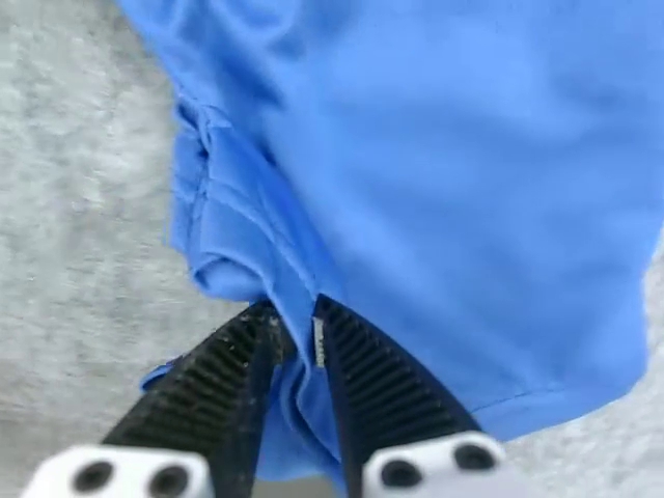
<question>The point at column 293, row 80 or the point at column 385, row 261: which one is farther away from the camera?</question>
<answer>the point at column 385, row 261</answer>
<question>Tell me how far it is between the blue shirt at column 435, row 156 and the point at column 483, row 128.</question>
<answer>16 mm</answer>
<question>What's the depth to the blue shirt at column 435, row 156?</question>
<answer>146 mm</answer>
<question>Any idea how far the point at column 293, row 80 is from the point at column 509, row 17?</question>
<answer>63 mm</answer>
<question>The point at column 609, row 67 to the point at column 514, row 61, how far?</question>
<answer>28 mm</answer>
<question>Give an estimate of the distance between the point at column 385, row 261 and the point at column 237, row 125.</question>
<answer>66 mm</answer>
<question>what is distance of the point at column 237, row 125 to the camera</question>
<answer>142 mm</answer>
